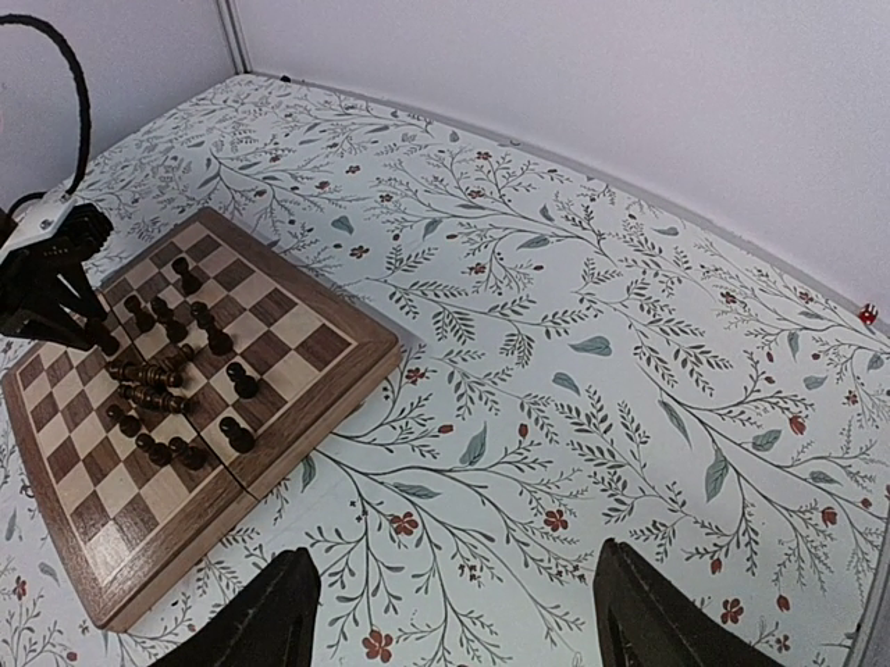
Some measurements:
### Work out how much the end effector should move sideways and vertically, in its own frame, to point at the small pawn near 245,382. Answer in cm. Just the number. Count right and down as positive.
-13.3, 6.8

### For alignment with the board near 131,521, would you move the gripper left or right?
left

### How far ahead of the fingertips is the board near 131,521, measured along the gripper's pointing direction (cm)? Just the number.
10.3

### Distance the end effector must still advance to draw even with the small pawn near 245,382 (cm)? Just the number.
18.7

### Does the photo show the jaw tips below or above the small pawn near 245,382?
below

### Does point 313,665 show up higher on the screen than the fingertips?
no

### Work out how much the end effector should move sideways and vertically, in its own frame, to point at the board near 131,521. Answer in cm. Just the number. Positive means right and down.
-20.2, 12.5

